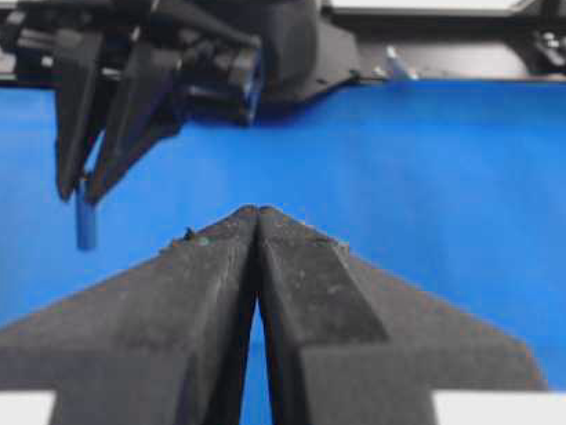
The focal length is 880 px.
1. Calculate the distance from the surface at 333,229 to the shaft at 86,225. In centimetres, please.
24.0 centimetres.
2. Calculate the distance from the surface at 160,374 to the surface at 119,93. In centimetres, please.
35.9 centimetres.
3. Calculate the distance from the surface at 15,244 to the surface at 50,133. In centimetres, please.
15.0 centimetres.
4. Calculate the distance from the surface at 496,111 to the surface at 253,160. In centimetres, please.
23.5 centimetres.
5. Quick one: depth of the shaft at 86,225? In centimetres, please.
43.3 centimetres.
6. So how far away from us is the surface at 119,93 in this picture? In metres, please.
0.405 metres.
